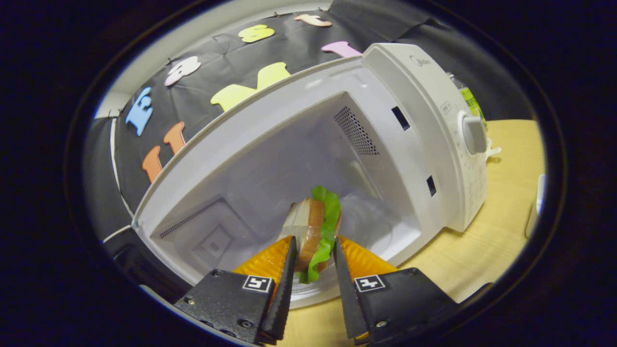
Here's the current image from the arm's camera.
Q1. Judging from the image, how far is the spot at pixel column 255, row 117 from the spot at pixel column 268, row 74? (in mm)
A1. 582 millimeters.

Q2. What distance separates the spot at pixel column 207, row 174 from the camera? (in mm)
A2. 94 millimeters.

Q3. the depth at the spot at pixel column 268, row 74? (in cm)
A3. 47.2 centimeters.

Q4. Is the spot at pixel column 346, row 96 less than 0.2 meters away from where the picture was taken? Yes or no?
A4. Yes.

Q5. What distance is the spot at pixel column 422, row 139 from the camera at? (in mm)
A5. 104 millimeters.

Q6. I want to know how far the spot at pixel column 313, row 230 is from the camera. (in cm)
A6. 12.3 centimeters.

